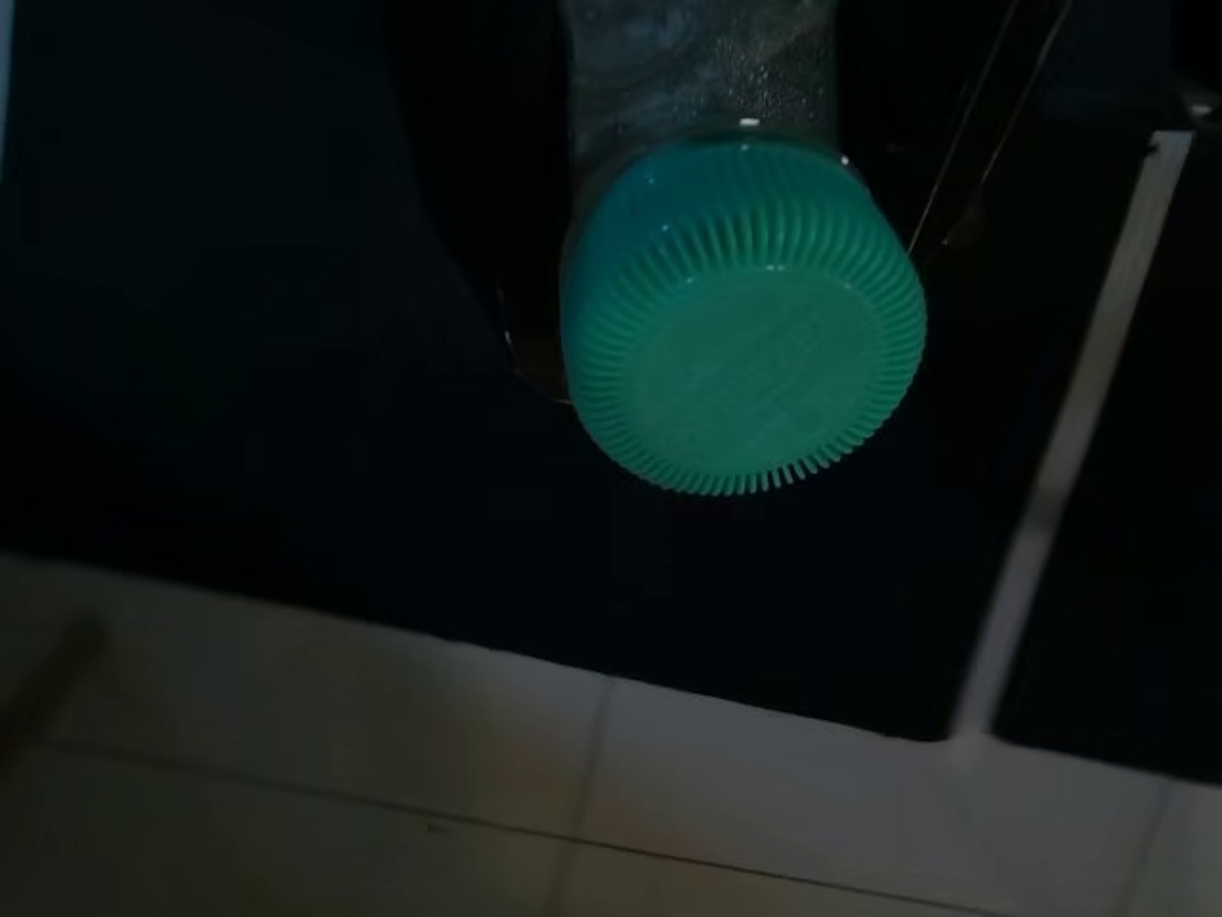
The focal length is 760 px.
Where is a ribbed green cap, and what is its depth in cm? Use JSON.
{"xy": [745, 304], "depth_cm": 6.2}
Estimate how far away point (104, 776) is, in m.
0.74
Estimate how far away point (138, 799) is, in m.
0.75
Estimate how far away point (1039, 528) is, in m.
0.58
